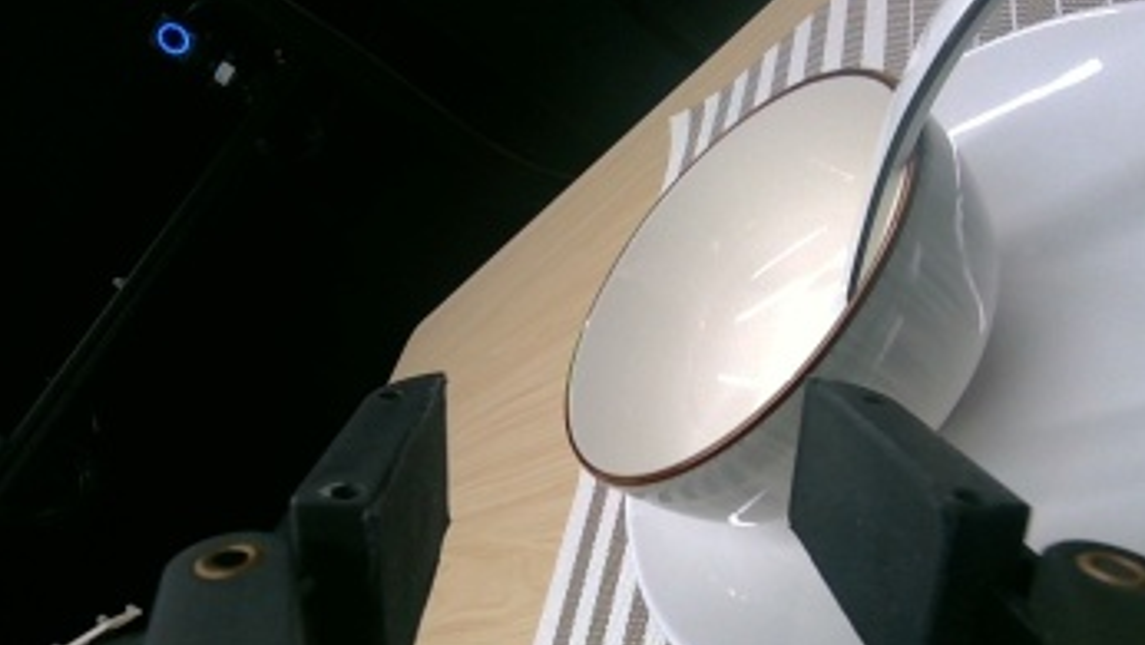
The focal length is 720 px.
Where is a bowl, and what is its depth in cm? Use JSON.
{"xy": [756, 299], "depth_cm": 21.6}
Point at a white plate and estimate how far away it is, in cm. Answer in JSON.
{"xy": [1097, 110], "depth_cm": 18.1}
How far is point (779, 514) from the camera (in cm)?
15.9
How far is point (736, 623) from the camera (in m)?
0.192
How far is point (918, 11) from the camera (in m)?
0.293
